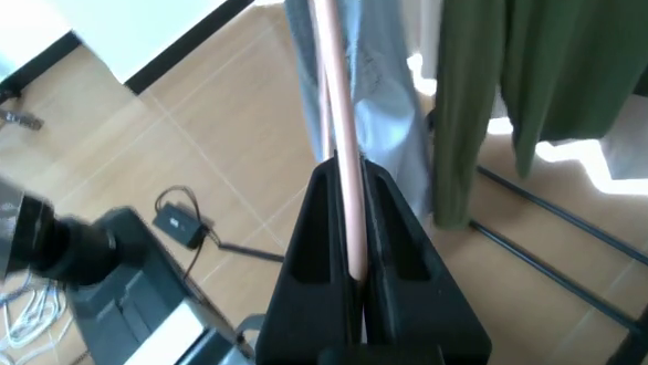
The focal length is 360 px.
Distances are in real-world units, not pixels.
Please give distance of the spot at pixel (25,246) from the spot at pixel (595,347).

approximately 41.2 in

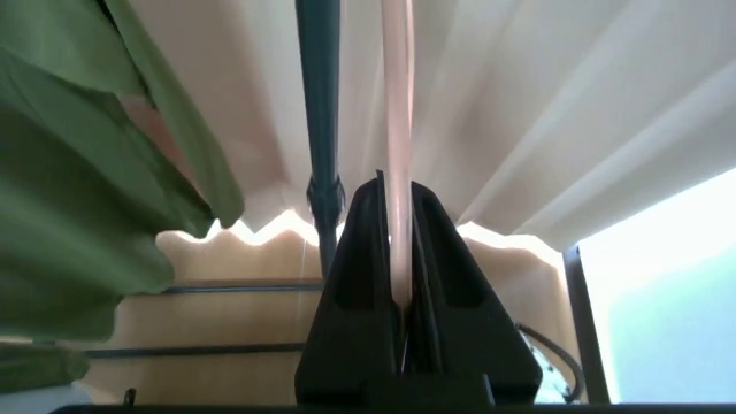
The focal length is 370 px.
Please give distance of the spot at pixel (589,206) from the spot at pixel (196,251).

approximately 40.4 in

